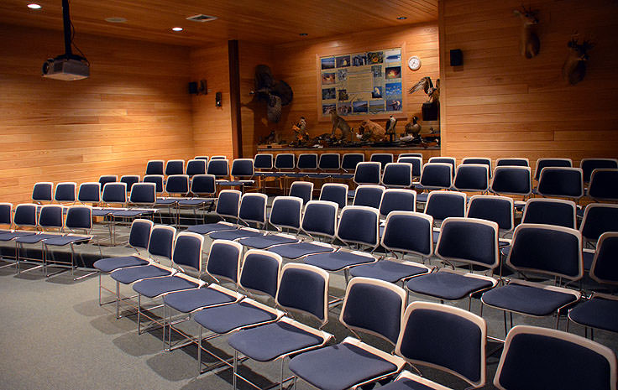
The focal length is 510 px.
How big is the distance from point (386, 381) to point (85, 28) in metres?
8.62

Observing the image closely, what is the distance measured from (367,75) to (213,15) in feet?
11.9

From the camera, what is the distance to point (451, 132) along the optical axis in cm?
830

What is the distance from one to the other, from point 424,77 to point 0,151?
763 cm

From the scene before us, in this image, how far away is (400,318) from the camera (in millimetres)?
2910

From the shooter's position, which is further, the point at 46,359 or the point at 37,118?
the point at 37,118

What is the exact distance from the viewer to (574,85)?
7.30 metres

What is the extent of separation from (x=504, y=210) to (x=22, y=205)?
6.28 metres

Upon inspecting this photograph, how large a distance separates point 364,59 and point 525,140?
4238 millimetres

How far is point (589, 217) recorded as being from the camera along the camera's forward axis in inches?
175

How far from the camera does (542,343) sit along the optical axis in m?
2.28

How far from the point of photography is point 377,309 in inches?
120

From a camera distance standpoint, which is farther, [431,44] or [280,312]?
[431,44]

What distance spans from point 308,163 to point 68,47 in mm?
4586

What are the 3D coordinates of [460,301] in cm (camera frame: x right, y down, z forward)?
(135, 95, 455)

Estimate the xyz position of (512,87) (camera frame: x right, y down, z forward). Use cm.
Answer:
(308, -163, 775)

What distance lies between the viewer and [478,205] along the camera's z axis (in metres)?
4.95

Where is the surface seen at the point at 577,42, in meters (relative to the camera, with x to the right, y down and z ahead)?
(3.76, -2.14, 7.16)

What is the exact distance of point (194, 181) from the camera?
8219 mm

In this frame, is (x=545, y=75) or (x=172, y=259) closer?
(x=172, y=259)

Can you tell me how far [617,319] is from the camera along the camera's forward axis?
306cm

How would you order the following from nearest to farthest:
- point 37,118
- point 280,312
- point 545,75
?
point 280,312 → point 545,75 → point 37,118

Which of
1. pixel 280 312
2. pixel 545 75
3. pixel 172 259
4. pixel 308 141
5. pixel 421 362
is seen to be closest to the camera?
pixel 421 362
